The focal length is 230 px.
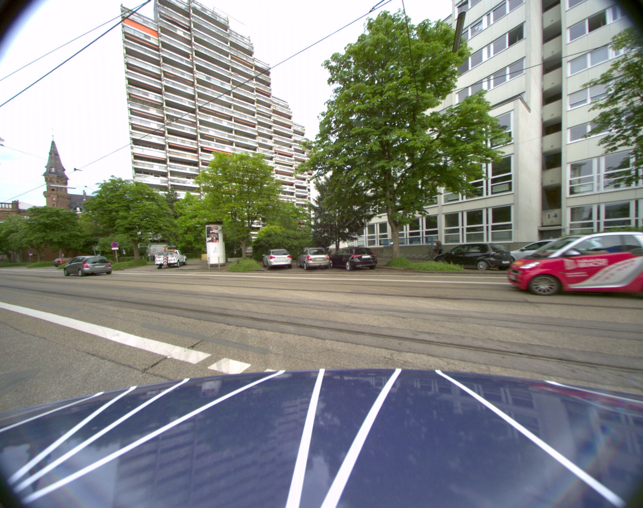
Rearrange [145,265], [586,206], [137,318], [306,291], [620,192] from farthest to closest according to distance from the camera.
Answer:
[145,265]
[586,206]
[620,192]
[306,291]
[137,318]

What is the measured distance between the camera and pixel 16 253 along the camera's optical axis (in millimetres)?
60497

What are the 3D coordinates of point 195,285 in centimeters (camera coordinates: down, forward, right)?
(137, 1077, -605)

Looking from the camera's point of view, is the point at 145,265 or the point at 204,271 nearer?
the point at 204,271

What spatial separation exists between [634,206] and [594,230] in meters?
2.51

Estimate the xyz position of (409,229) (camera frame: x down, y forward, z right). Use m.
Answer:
(-3.18, 26.77, 10.33)

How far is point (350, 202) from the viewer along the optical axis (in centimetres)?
1619

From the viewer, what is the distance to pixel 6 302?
8.48 m

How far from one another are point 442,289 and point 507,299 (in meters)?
1.96

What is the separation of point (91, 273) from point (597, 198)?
130 ft

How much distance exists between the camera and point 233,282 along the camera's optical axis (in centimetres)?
1106

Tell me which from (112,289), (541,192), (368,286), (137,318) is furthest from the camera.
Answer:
(541,192)

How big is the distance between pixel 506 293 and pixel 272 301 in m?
6.92

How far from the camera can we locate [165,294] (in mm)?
8565

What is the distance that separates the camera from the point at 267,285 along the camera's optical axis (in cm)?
989

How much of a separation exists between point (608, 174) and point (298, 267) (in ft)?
83.1

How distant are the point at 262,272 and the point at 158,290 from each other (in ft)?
21.0

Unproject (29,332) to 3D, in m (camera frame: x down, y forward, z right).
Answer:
(1.65, 4.89, -6.34)

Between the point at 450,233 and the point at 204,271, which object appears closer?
the point at 204,271

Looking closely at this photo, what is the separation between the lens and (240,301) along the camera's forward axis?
6.89 m

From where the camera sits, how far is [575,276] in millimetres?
5419

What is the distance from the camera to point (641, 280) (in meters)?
4.78
